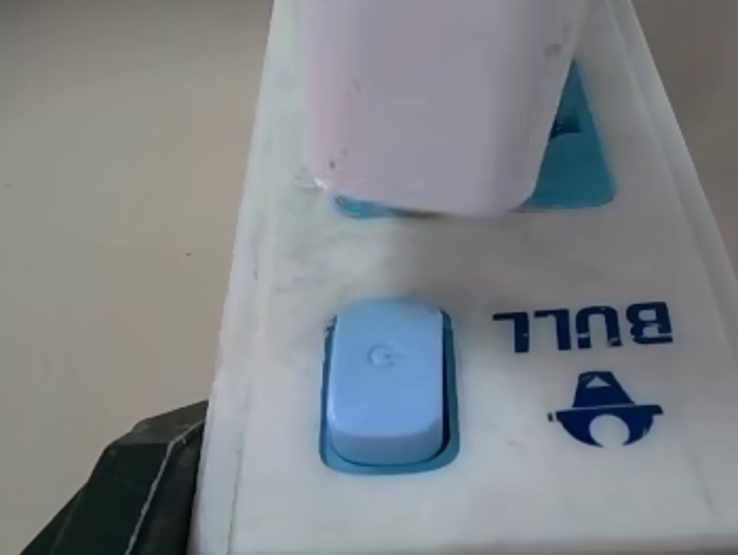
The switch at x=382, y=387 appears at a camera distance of 77 mm.
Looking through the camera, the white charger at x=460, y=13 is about 72 mm away.
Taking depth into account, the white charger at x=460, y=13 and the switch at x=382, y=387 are 34 mm apart.
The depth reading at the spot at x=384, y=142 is 85 mm.
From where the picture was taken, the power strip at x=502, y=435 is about 75 mm away.
